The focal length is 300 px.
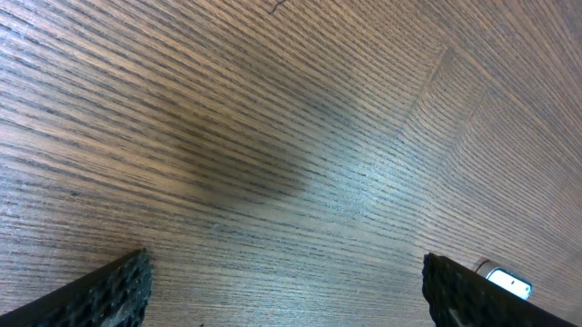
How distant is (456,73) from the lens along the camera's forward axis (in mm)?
133

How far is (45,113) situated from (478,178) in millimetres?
193

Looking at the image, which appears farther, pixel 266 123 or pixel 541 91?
pixel 541 91

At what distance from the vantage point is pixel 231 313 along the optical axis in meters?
0.122

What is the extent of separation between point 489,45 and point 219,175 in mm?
136

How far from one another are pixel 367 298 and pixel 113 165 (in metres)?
0.137

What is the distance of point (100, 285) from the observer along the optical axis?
0.072 meters

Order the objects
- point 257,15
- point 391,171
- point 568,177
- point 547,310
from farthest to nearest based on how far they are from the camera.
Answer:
point 547,310, point 568,177, point 391,171, point 257,15

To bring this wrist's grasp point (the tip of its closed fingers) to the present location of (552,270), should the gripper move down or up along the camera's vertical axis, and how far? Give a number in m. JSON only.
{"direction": "down", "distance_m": 0.058}

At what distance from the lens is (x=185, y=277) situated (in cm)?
10.8

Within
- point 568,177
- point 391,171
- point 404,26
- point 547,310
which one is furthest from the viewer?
point 547,310

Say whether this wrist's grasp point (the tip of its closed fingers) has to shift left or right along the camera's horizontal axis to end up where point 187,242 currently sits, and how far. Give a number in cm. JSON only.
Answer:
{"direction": "left", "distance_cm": 3.6}

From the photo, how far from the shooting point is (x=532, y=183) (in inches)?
7.58

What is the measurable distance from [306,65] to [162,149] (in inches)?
2.16

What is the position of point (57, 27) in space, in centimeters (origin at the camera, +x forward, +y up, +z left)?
(7.2, 3.4, 5.7)

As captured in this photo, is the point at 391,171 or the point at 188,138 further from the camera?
the point at 391,171

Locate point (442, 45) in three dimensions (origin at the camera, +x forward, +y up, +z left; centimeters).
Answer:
(12.4, 5.1, -6.4)

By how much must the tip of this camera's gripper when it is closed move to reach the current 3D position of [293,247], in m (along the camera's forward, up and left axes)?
(0.029, -0.001, -0.002)

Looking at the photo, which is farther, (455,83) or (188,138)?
(455,83)

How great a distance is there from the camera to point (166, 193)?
0.312 ft

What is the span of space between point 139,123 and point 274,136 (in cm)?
4.3

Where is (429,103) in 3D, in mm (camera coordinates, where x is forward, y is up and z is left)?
(131, 28, -62)

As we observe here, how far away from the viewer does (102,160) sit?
8.4cm

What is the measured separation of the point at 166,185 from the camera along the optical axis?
0.310ft

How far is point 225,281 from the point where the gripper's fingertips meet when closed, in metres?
0.034

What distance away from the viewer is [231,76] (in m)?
0.092

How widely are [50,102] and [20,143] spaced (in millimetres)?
13
